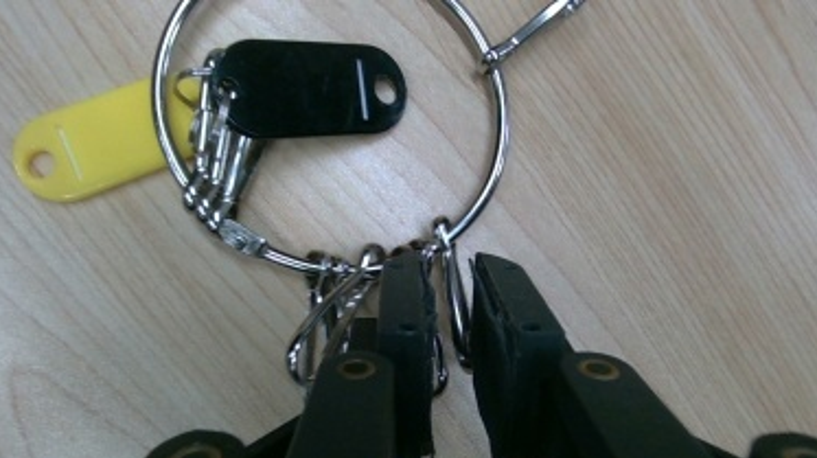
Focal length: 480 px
Which side edge of the image does the yellow tag near (86, 147) manage to be nearer to than the black tag near (309, 86), right or left?
Answer: left
Always grabbing the rightmost remaining item in view, which of the yellow tag near (86, 147) or the black tag near (309, 86) gets picked second?
Answer: the yellow tag
